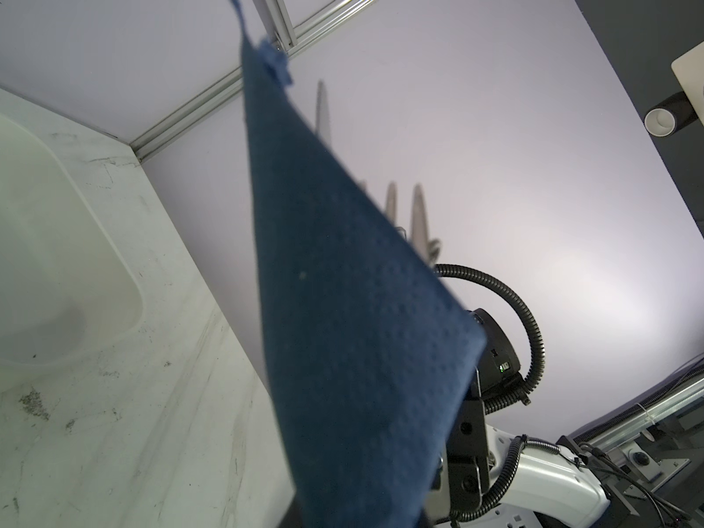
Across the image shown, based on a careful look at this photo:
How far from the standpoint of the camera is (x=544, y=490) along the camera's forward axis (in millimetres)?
278

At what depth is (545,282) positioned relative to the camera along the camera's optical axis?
2.105 feet

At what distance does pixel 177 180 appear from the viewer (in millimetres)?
681

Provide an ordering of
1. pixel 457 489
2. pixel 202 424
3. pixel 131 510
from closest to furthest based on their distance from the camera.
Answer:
pixel 457 489
pixel 131 510
pixel 202 424

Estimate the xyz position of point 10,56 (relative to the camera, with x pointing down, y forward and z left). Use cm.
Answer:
(-25.9, 40.1, 45.5)

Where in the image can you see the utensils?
(419,214)

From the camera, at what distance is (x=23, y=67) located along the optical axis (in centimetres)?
41.9

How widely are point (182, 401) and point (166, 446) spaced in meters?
0.061

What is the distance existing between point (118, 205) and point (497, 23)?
79.9 cm

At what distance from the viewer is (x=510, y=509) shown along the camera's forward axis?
0.938 feet

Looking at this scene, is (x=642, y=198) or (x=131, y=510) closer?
(x=131, y=510)

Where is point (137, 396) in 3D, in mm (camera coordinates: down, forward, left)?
(144, 355, 251)

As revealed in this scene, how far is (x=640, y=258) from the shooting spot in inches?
24.48

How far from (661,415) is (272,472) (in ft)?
2.577

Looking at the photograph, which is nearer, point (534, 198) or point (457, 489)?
point (457, 489)

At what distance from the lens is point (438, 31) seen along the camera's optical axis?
62.4 cm

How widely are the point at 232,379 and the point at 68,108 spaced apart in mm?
510

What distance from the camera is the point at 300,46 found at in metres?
0.635
